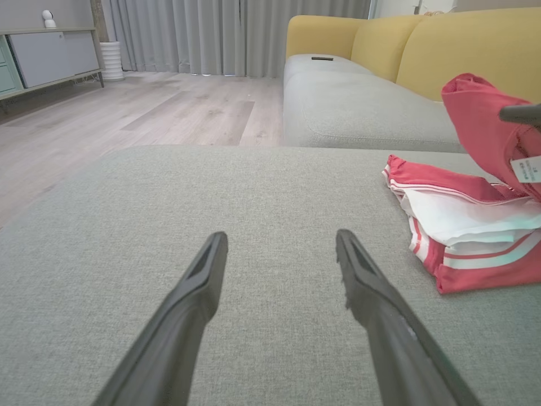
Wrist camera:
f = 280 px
Which lies at a shorter distance from the camera: the garment near (482, 242) or the small white label near (537, 168)?

the small white label

Which lies at a shorter distance from the camera: the point at (455, 166) or the yellow sofa backrest near (511, 51)?

the point at (455, 166)

Which lies at a shorter distance from the camera: the point at (366, 378) or the point at (218, 85)?

the point at (366, 378)

Which lies at a shorter distance from the camera: the point at (479, 376) or the point at (522, 66)?

the point at (479, 376)

Tell me the distance from the viewpoint to the point at (130, 292).

8.6 inches

In this picture, how far from the camera is the point at (132, 308)?

8.2 inches

Please compute the straight-line distance between the small white label near (537, 168) and the garment near (482, 242).

2.8 inches

